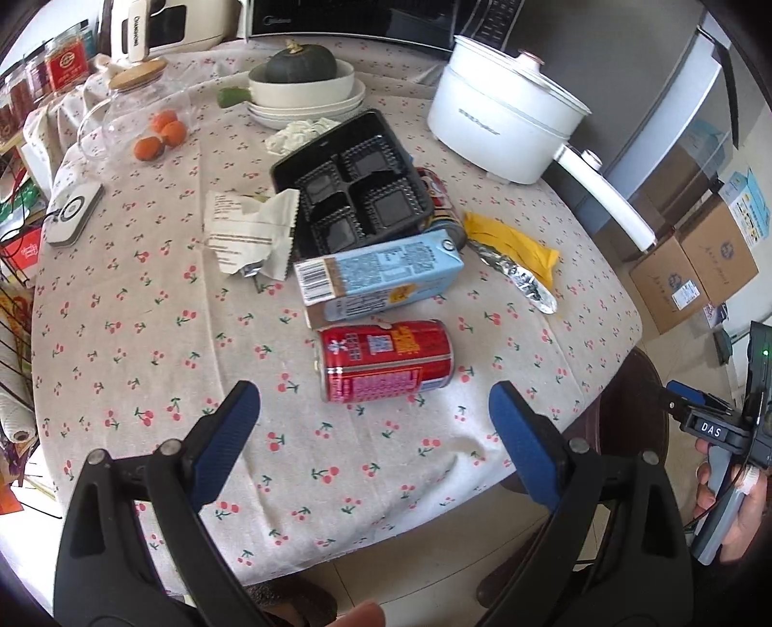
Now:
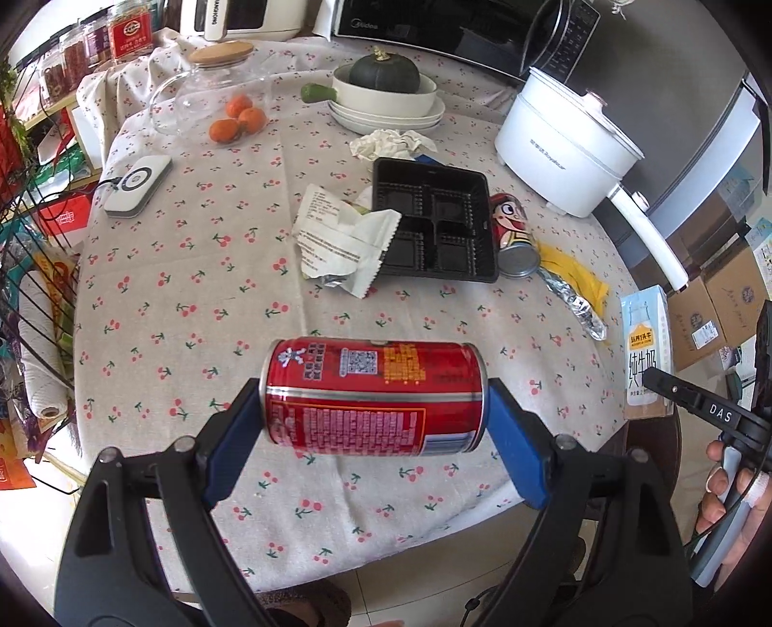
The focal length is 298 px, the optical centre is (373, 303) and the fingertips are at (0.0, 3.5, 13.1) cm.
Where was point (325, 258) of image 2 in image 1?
[241, 250]
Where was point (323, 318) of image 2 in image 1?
[229, 320]
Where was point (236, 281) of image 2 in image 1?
[152, 294]
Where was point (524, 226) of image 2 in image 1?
[443, 202]
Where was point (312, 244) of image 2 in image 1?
[225, 243]
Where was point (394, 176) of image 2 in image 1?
[302, 164]
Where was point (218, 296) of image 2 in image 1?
[138, 311]
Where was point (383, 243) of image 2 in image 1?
[289, 220]
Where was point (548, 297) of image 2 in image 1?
[483, 272]
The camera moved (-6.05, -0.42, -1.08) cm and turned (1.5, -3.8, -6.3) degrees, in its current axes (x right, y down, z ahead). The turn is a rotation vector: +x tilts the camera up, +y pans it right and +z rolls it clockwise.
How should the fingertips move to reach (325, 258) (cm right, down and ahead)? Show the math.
In image 1: (241, 250)
Lens distortion: too large to triangulate
Depth ≈ 23.4 cm
Right of the camera = (x - centre x) * depth / focal length = (325 - 373) * 23.4 / 298 = -3.8 cm
Down from the camera = (y - centre y) * depth / focal length = (258 - 303) * 23.4 / 298 = -3.5 cm
Offset = (right, down, depth) - fingertips = (-3.8, -3.5, 23.4) - (0.0, 3.5, 13.1) = (-3.8, -7.0, 10.3) cm
Is that point where the fingertips would close? no
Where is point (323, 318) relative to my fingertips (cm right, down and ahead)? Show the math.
In image 1: (229, 320)
Lens distortion: too large to triangulate
Depth ≈ 23.0 cm
Right of the camera = (x - centre x) * depth / focal length = (323 - 373) * 23.0 / 298 = -3.9 cm
Down from the camera = (y - centre y) * depth / focal length = (318 - 303) * 23.0 / 298 = 1.2 cm
Offset = (right, down, depth) - fingertips = (-3.9, 1.2, 23.0) - (0.0, 3.5, 13.1) = (-3.9, -2.3, 9.9) cm
Is that point where the fingertips would close? no
